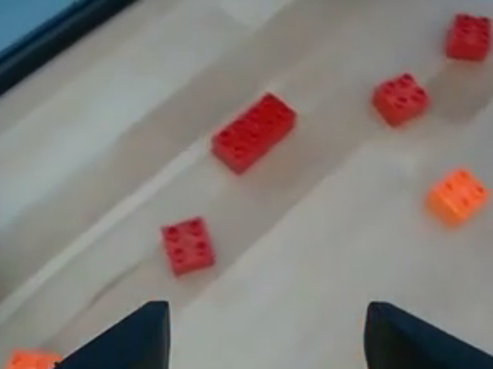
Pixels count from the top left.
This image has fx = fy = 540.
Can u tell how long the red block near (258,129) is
approximately 69 millimeters
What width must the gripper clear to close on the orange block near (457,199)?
approximately 40 millimeters
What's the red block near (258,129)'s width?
approximately 33 millimeters
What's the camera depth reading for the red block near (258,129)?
approximately 413 millimeters
